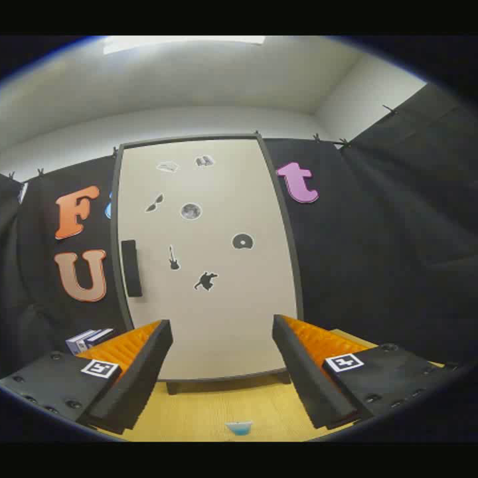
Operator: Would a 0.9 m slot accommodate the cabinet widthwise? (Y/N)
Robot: Y
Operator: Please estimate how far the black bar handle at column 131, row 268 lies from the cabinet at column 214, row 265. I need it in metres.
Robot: Approximately 0.192 m
